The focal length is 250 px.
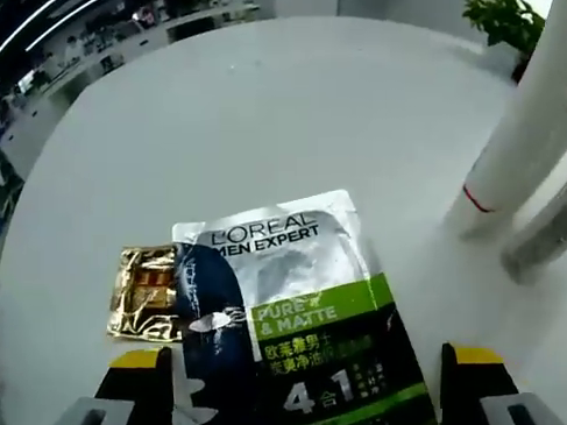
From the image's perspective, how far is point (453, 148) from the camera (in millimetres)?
200

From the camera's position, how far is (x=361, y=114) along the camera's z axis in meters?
0.231

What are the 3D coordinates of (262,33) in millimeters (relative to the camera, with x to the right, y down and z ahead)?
(-64, -485, 532)

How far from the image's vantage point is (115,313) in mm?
123

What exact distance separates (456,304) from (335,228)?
90 millimetres

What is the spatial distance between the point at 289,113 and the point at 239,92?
0.292 ft

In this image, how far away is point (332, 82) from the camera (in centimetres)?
28.4

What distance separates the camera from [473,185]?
114 mm

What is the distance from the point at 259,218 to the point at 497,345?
0.178m

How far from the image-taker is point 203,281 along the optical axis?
0.434 feet

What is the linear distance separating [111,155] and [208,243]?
0.654 feet

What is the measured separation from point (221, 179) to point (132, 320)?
118 mm

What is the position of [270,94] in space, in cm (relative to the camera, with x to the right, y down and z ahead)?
(-1.6, -13.8, 26.5)

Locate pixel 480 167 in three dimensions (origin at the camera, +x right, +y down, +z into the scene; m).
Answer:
(0.110, -0.030, 0.105)

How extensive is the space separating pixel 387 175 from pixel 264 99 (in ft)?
0.535

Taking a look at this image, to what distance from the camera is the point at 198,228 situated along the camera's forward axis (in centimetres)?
15.7

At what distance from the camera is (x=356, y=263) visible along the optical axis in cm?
13.1

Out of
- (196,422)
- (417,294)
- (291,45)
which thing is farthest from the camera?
(291,45)

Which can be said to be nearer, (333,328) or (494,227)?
(333,328)

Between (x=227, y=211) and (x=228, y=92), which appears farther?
(x=228, y=92)

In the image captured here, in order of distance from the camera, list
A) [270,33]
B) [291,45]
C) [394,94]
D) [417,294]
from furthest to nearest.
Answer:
[270,33], [291,45], [394,94], [417,294]

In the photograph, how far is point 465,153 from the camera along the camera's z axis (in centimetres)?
19.6

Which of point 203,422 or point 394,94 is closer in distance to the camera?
point 203,422
